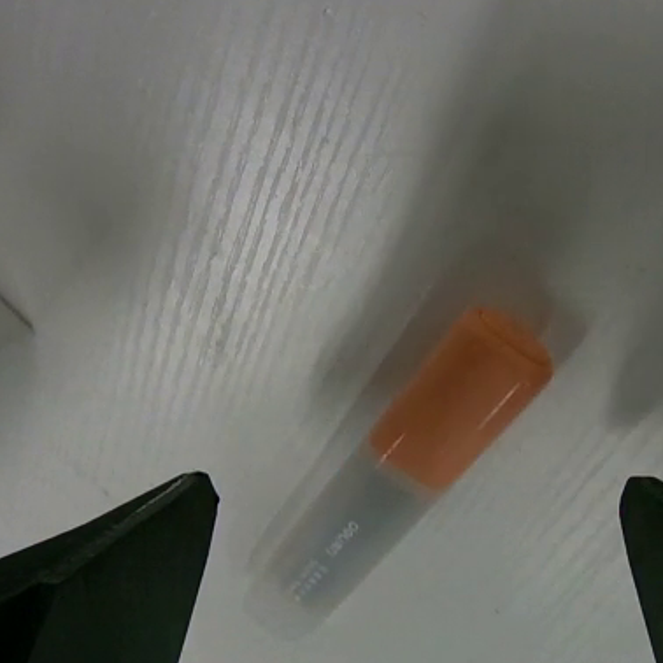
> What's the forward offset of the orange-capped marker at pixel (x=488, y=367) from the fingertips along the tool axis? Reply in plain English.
Still 14 mm.
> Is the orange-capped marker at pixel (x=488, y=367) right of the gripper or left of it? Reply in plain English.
Right, as far as I can tell.
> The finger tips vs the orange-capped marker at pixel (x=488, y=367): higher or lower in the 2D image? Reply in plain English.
In the 2D image, the finger tips appear lower than the orange-capped marker at pixel (x=488, y=367).
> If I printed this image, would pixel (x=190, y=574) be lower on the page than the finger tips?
Yes.
